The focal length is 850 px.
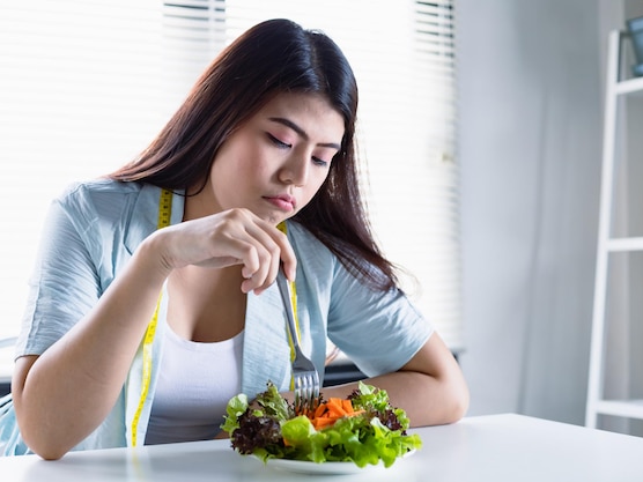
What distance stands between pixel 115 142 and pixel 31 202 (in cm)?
28

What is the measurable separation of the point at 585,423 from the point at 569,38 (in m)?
1.41

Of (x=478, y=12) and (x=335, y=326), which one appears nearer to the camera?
(x=335, y=326)

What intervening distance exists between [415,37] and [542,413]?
1.41 metres

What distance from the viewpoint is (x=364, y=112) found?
2.78 metres

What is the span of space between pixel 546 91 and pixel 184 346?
215cm

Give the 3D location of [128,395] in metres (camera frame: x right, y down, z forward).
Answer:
(-0.31, 0.25, 1.36)

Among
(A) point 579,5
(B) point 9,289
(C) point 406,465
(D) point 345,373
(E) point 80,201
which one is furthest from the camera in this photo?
(A) point 579,5

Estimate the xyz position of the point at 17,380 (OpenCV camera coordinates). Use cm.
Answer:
(-42, 20, 118)

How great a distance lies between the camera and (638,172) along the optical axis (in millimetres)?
3140

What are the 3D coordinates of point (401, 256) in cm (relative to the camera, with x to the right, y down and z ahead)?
(26, 5, 281)

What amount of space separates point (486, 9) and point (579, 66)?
0.46 m

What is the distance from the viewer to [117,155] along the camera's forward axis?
2346 millimetres

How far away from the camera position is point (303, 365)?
44.4 inches

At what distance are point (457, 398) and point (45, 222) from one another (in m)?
0.75

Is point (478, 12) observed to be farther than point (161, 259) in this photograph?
Yes

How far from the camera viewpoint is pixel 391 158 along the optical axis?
282cm

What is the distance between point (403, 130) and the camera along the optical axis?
2.85m

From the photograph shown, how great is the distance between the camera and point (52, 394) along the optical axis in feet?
3.71

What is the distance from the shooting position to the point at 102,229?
1.38 m

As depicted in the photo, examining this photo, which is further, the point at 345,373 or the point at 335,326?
the point at 345,373

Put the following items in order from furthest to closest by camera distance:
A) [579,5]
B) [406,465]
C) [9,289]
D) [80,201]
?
[579,5] > [9,289] > [80,201] > [406,465]

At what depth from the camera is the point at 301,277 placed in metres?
1.56
